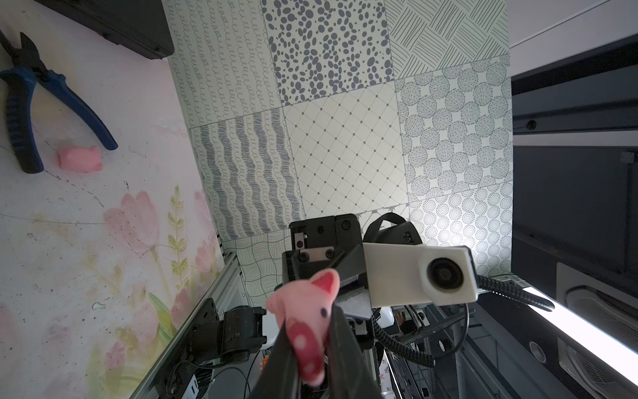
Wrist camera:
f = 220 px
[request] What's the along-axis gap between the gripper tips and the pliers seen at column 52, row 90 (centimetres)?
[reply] 24.6 cm
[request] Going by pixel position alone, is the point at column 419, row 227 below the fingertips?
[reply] no
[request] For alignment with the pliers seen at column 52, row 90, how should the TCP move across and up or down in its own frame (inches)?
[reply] left: 13.1 in; up: 2.8 in
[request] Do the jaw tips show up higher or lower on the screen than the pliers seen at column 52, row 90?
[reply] lower
